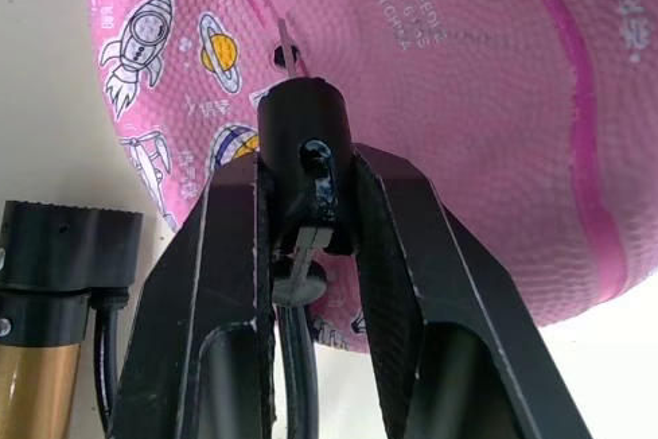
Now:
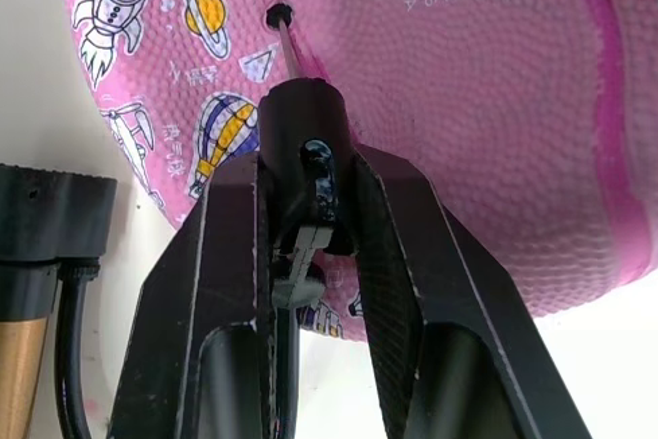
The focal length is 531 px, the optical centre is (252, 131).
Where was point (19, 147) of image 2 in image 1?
[51, 186]
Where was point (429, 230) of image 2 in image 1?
on the gripper
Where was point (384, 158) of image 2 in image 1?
on the gripper
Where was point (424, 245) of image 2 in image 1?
on the gripper
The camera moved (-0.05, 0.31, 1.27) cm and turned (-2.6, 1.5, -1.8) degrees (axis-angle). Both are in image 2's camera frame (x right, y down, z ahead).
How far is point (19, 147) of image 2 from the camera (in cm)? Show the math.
In image 1: (51, 186)
Lens distortion: small
With the camera's turn undone = (51, 186) rotated by (2.6, -1.5, 1.8) degrees = (34, 156)
Parallax in x = 34 - 19 = 15 px
Pixels from centre = 34 - 252 = -218 px
Depth = (focal length * move right - pixels from centre * move ahead) / parallax = (531 * (-0.05) - (-218) * 1.27) / 15 = (-26.55 - (-276.86)) / 15 = 250.31 / 15 = 16.7 cm
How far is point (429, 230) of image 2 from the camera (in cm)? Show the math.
In image 1: it moves with the camera, so can't triangulate
Estimated depth ~ 6.9 cm
